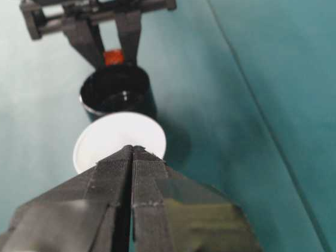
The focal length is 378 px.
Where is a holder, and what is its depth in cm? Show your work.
Pixel: (117, 94)
Opposite edges: (81, 87), (151, 91)
Size in the image = sqrt((151 - 81)**2 + (91 - 87)**2) = 70 px
True size ~ 7.3 cm
Depth = focal length * true size / size in the image = 378 * 7.3 / 70 = 39.4 cm
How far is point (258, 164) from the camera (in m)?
0.372
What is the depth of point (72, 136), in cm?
42.7
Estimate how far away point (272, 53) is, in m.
0.454
